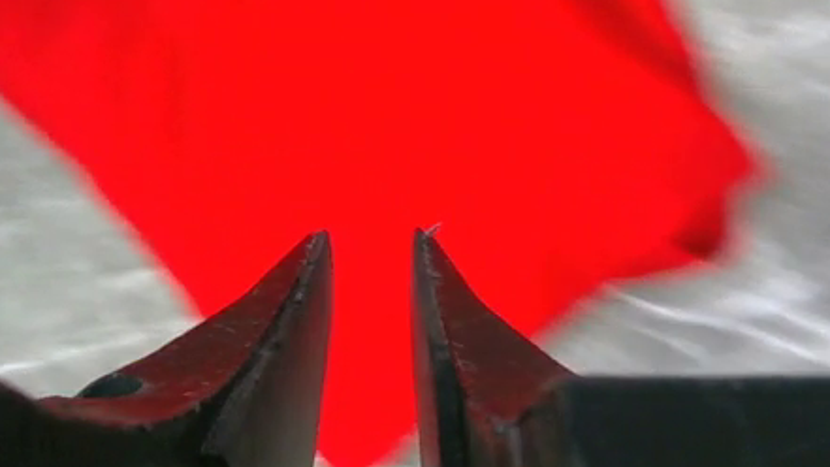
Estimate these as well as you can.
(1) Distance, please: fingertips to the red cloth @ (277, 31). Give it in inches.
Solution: approx. 5.8 in
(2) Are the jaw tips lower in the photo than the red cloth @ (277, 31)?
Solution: yes
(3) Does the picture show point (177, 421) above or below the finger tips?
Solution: below
